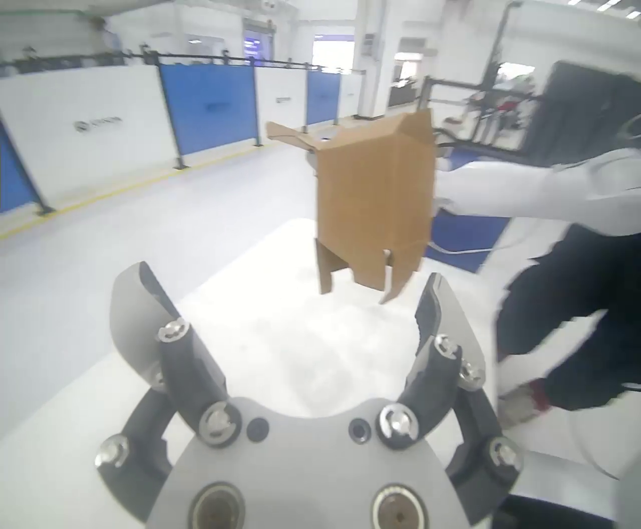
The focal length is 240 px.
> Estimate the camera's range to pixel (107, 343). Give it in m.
Approximately 1.190 metres.
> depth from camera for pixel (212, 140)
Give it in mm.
Close to 3174 millimetres.
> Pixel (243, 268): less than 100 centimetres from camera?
Yes.
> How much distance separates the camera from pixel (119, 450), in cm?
I'd estimate 6.1 centimetres.
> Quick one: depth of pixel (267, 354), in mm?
Roughly 417 millimetres from the viewpoint.
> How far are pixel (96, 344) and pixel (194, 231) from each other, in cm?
Around 107.1 centimetres.
